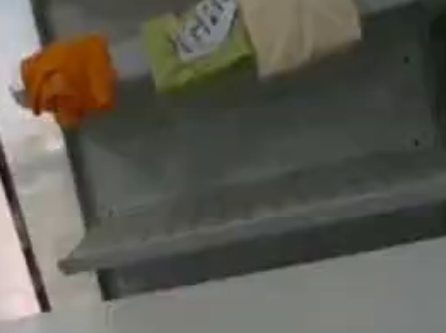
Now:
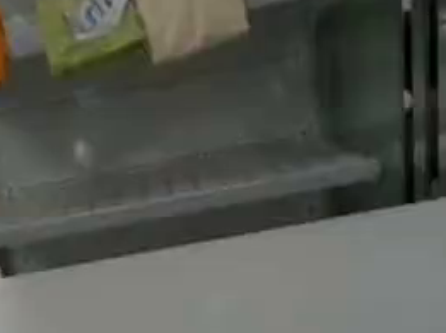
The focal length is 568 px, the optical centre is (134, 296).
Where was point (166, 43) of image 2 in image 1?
[274, 56]
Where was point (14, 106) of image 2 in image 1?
[116, 130]
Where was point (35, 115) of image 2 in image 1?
[136, 137]
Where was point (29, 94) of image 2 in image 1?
[131, 117]
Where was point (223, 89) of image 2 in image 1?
[329, 101]
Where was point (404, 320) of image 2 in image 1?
out of view
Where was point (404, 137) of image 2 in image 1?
out of view
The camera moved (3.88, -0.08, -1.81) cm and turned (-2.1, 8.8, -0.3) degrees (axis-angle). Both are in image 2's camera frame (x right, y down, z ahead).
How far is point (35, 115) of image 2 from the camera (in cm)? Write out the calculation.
Same point in image 1: (136, 137)
Lens distortion: small
Corrected for the turn = (136, 137) rotated by (2.1, -8.8, 0.3) degrees = (49, 112)
Parallax in x = 49 - 35 = 14 px
Pixels from centre = 49 - 134 = -85 px
Depth = (focal length * move right - pixels from centre * move ahead) / parallax = (568 * 3.88 - (-85) * (-1.81)) / 14 = (2203.84 - 153.85) / 14 = 2049.99 / 14 = 146.4 cm
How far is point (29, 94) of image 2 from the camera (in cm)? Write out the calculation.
Same point in image 1: (131, 117)
Lens distortion: small
Corrected for the turn = (131, 117) rotated by (2.1, -8.8, 0.3) degrees = (43, 91)
Parallax in x = 43 - 29 = 14 px
Pixels from centre = 43 - 134 = -91 px
Depth = (focal length * move right - pixels from centre * move ahead) / parallax = (568 * 3.88 - (-91) * (-1.81)) / 14 = (2203.84 - 164.71) / 14 = 2039.13 / 14 = 145.7 cm
